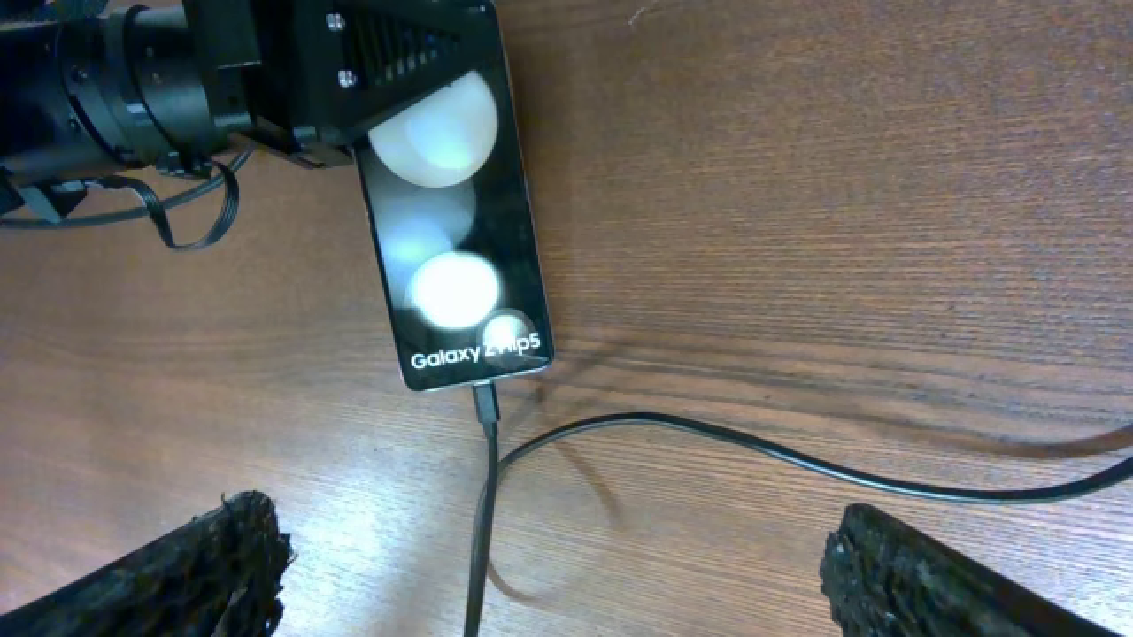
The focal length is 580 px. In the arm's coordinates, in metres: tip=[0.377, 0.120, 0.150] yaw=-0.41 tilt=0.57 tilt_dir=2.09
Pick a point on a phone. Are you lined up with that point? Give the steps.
Phone: pixel (454, 229)
Going straight down, the gripper lands at: (740, 367)
Offset right in the picture ≈ -0.115 m
Offset up in the picture ≈ 0.057 m
Picture right, in the arm's axes = (cos(yaw), sin(yaw)) = (cos(-0.41), sin(-0.41)) = (0.917, -0.399)
Picture up, in the arm's axes = (-sin(yaw), cos(yaw)) = (0.399, 0.917)
Move = offset right × picture right + offset up × picture up = -0.115 × (0.917, -0.399) + 0.057 × (0.399, 0.917) = (-0.083, 0.098) m
Target = tip + move = (0.377, 0.120) + (-0.083, 0.098) = (0.294, 0.218) m
Length of the move = √((-0.083)² + 0.098²) = 0.128 m
Lined up (within 0.02 m)? 0.128 ≥ 0.02, so no
